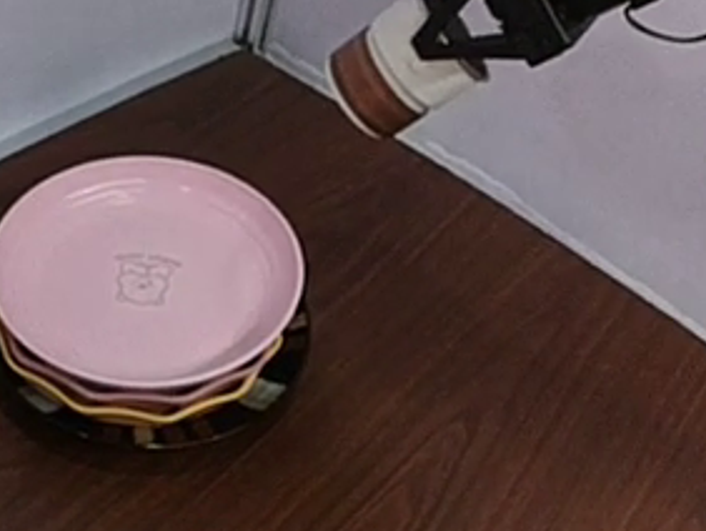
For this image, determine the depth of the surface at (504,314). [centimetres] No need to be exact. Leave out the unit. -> 68
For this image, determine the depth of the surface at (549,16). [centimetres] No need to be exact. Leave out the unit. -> 40
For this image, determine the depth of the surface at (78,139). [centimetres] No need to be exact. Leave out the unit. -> 70
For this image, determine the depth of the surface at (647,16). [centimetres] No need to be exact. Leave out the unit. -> 68
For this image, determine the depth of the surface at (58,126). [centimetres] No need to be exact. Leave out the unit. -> 71
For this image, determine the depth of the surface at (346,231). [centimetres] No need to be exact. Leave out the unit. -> 70
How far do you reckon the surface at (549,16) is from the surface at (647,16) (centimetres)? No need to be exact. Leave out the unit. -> 33
